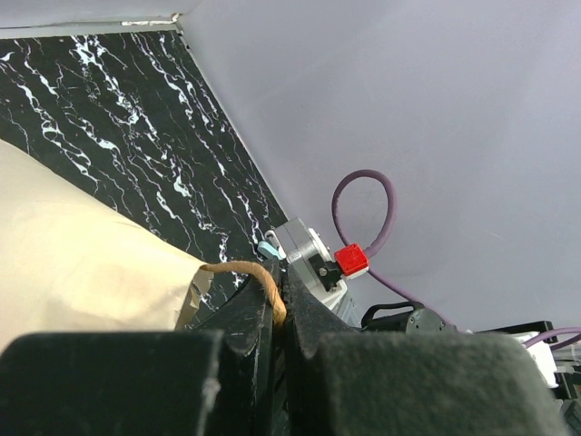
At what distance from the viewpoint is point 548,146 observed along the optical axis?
619 mm

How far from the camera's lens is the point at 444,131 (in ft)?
2.230

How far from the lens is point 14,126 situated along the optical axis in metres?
0.448

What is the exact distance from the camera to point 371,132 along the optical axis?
74.0 centimetres

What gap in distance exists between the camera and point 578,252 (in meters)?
0.679

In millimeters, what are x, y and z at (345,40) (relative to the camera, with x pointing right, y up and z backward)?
(118, 347, -682)

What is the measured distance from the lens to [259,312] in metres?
0.088

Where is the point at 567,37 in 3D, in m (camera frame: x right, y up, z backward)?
(0.439, 0.283, -0.545)

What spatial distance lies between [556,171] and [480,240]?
0.624 ft

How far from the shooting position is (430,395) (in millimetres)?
29

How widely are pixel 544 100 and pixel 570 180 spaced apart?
15.5cm

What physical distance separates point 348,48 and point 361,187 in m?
0.290

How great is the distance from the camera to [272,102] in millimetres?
801

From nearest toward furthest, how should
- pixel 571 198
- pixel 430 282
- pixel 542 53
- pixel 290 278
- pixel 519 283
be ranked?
pixel 290 278 < pixel 542 53 < pixel 571 198 < pixel 519 283 < pixel 430 282

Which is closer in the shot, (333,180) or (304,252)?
(304,252)

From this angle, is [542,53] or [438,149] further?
[438,149]

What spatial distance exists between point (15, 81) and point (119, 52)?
198 mm

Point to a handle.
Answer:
[238, 267]
